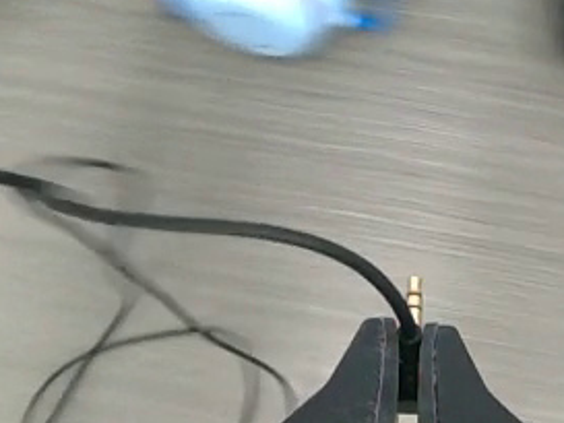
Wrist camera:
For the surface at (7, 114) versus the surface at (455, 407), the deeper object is the surface at (7, 114).
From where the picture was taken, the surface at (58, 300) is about 0.46 m away.
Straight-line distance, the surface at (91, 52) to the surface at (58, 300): 0.14 m.
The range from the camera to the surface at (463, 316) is 0.41 m.
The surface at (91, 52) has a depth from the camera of 0.49 m.
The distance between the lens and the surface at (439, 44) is 0.45 m.
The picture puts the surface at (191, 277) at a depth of 0.45 m.
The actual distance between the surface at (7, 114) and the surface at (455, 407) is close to 0.43 m.
